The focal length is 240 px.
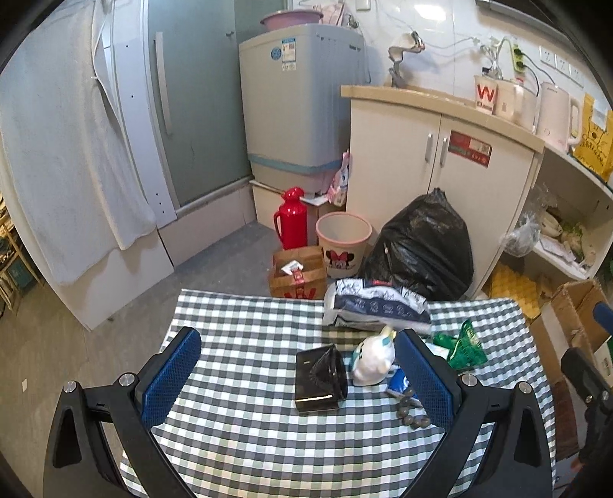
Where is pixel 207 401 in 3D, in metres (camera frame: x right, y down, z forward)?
(-0.103, 0.159, 0.223)

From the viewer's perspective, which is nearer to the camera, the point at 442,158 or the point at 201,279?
the point at 442,158

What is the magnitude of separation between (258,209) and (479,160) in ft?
3.838

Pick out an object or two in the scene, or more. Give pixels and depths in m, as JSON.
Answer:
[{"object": "white duck toy", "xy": [374, 358], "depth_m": 0.213}, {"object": "cabinet", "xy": [441, 161], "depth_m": 0.631}, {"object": "red flask", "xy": [291, 218], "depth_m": 0.972}, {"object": "washing machine", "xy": [303, 115], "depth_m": 0.793}, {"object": "black wallet-like box", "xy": [318, 377], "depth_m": 0.215}, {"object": "green packet", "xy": [462, 347], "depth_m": 0.223}]

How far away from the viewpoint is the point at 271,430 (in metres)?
0.203

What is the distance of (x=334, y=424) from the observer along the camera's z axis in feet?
0.664

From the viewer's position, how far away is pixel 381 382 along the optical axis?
23.7 centimetres

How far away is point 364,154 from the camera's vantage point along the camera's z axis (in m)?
0.833

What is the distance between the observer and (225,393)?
0.234 meters

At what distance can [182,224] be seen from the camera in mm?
1102

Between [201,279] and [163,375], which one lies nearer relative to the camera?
[163,375]

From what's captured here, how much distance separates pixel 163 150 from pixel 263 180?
1.805 feet

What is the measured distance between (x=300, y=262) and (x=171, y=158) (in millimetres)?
770

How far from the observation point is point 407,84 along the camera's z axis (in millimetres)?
821

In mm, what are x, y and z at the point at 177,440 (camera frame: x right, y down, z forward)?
(-132, 198, 181)

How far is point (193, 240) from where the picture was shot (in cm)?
119.6

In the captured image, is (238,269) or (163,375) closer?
(163,375)

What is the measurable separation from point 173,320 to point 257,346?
133 millimetres
